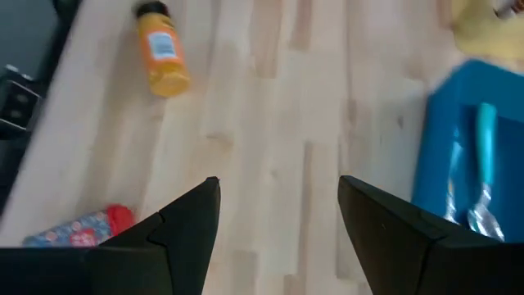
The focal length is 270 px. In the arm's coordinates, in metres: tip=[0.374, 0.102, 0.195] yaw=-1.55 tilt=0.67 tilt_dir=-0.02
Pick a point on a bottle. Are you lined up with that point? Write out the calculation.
Bottle: at (162, 53)
Spot straight below the gripper: (265, 218)
Offset right in the picture ≈ -0.116 m
Offset up in the picture ≈ 0.173 m
Picture right, in the arm's axes = (cos(yaw), sin(yaw)) = (cos(-1.55), sin(-1.55)) = (0.021, -1.000)
Picture up, in the arm's axes = (-sin(yaw), cos(yaw)) = (1.000, 0.021)
Move = offset right · picture right + offset up · picture up = -0.116 · (0.021, -1.000) + 0.173 · (1.000, 0.021) = (0.171, 0.120) m
New position = tip + move = (0.374, 0.102) + (0.171, 0.120) = (0.545, 0.222) m
Length of the move = √(0.171² + 0.120²) = 0.209 m
Lined up (within 0.02 m)? 0.209 ≥ 0.02, so no
